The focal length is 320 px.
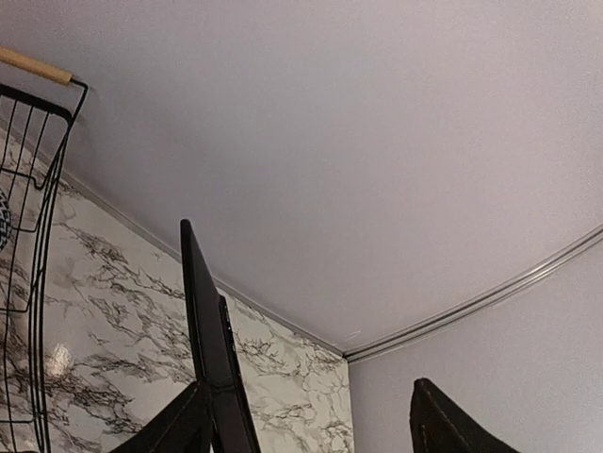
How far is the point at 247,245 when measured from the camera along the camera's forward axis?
0.59 meters

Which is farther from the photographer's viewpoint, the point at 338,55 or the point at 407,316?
the point at 407,316

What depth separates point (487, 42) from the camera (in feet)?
1.09

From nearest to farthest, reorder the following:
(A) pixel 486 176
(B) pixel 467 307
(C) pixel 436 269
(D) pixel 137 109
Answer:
(D) pixel 137 109, (A) pixel 486 176, (C) pixel 436 269, (B) pixel 467 307

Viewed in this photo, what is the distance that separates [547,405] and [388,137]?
0.66 m

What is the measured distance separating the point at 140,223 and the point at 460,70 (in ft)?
1.91

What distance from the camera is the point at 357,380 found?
872 millimetres

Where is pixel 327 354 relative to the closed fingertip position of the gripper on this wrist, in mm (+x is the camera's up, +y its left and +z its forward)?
(-278, -53, 735)

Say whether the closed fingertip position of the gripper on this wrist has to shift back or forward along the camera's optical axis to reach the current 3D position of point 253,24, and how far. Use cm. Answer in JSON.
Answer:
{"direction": "forward", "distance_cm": 23.5}

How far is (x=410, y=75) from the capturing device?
14.73 inches

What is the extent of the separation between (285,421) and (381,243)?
411 mm

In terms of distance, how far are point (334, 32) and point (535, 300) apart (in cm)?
75.1

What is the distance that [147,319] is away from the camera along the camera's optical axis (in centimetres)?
45.9

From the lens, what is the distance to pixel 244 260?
614mm

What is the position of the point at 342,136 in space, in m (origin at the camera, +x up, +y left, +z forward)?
(0.139, -0.050, 0.441)

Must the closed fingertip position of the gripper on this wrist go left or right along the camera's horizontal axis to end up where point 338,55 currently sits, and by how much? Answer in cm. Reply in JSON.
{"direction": "right", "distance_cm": 3.8}

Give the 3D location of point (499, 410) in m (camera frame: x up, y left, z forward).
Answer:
(-0.405, -0.440, 0.560)

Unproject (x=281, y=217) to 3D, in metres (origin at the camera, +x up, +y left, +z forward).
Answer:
(0.027, 0.045, 0.543)

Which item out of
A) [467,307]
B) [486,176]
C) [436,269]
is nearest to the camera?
[486,176]

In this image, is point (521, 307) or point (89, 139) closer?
point (89, 139)

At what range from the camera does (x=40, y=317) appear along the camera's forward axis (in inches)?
11.80

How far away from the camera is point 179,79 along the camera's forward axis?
1.217ft

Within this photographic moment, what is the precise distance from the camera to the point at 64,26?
287 millimetres

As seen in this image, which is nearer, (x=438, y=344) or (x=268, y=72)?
(x=268, y=72)

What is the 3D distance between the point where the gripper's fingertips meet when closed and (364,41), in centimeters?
39.2

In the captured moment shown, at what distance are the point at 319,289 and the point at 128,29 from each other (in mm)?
597

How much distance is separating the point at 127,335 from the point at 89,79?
15.15 inches
